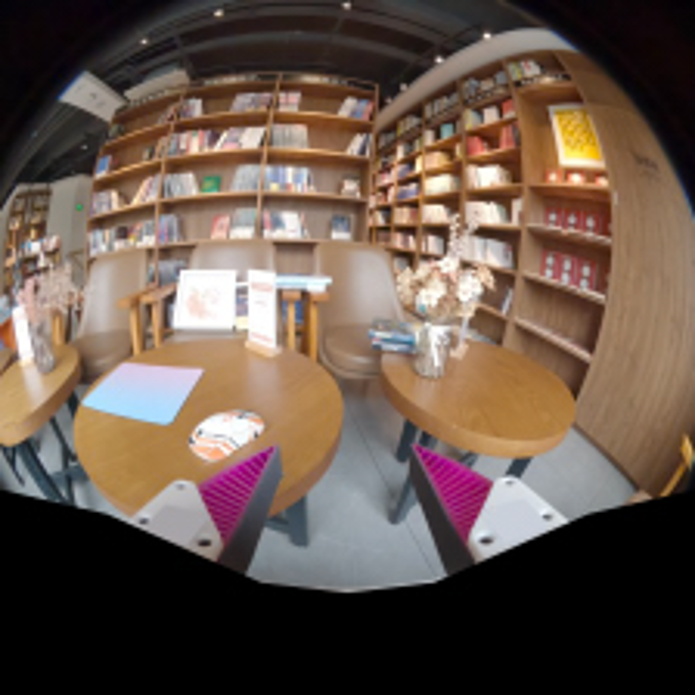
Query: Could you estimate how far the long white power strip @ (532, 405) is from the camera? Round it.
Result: Long white power strip not found
Query: Give a pixel on a light blue mat, and its distance along the optical axis in cm.
Result: (141, 392), 42cm
